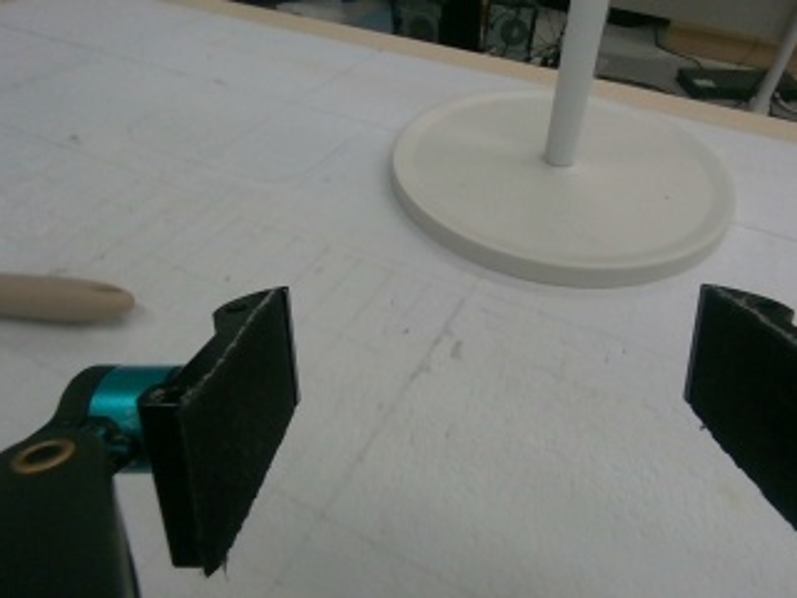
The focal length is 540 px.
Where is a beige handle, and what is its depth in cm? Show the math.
Pixel: (33, 297)
Edge pixels: (18, 318), (22, 276)
Size in pixels = √((22 − 18)² + (318 − 276)²) = 42 px
Physical size ≈ 1.9 cm
Depth = focal length × physical size / size in pixels = 540 × 1.9 / 42 = 24.4 cm
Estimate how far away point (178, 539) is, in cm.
6.8
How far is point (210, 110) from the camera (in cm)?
39.5
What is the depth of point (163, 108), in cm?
39.4
